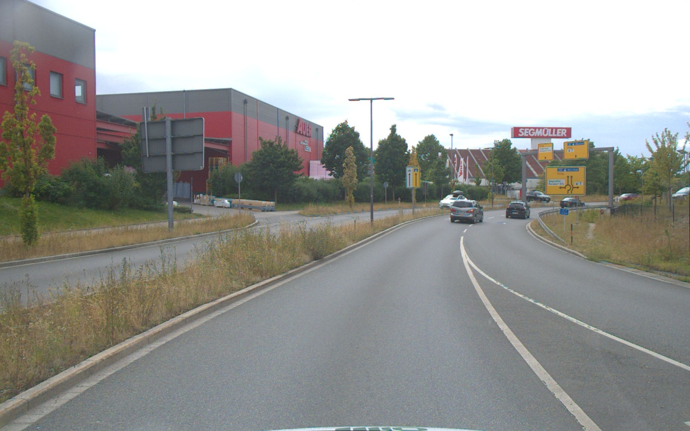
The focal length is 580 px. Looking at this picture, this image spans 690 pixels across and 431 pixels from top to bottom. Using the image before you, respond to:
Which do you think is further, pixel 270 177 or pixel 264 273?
pixel 270 177

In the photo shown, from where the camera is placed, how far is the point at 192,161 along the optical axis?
2702cm

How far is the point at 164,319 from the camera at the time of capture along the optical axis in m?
7.87

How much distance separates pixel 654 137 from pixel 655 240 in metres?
13.5

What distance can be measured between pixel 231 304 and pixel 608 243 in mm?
20974

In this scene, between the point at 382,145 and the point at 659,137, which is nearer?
the point at 659,137

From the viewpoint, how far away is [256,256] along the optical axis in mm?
12575

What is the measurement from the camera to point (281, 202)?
58.2 meters

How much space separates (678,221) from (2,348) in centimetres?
2945

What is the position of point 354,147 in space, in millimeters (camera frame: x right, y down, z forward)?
(435, -7129, 66956)

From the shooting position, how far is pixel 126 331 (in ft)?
23.2

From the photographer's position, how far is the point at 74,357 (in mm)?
5811

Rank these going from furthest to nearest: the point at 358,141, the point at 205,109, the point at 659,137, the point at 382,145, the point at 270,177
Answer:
1. the point at 382,145
2. the point at 358,141
3. the point at 205,109
4. the point at 270,177
5. the point at 659,137

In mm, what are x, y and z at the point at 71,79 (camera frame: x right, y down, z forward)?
(-18192, -8253, 37833)

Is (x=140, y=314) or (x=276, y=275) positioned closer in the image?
(x=140, y=314)

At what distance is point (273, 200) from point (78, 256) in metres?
40.5

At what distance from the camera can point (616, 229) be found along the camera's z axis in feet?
105

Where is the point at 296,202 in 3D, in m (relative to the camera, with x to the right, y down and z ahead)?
(-5.74, -1.00, 61.17)

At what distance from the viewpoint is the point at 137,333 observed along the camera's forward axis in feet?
23.4

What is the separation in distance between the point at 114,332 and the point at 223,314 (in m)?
2.52

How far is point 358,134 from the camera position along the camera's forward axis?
2674 inches

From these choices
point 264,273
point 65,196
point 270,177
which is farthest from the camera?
point 270,177

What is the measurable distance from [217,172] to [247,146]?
7185mm
